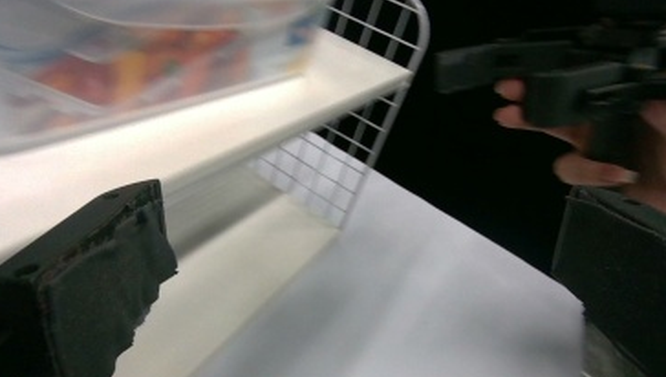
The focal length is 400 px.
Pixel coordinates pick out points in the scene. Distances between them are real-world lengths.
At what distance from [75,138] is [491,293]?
43.2cm

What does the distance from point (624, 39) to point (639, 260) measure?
0.20 meters

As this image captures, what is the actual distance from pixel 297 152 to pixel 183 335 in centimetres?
31.1

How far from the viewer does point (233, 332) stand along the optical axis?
11.81 inches

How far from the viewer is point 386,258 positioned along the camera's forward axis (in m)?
0.44

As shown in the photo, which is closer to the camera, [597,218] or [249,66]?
[597,218]

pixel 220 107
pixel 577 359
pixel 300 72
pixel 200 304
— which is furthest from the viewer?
pixel 577 359

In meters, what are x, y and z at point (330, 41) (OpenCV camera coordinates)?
(-0.002, -0.123, 0.329)

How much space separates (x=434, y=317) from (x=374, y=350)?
3.29 inches

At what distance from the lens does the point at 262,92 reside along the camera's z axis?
21.0 centimetres

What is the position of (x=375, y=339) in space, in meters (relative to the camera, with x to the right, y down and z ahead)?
(0.038, 0.133, 0.352)

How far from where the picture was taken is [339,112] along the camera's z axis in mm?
236

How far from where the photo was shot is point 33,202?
0.11 meters

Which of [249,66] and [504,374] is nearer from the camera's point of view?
[249,66]

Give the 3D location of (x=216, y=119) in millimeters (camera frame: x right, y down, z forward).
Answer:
(-51, -30, 173)

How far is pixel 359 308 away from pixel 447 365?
90mm

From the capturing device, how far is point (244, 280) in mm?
339

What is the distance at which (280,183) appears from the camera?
1.579 ft

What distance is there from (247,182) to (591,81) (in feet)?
1.11

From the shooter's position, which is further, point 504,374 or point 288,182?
point 288,182

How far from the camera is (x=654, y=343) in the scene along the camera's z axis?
0.07 meters

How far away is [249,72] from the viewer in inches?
7.91

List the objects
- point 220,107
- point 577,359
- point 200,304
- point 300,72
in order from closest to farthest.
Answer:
point 220,107 → point 300,72 → point 200,304 → point 577,359
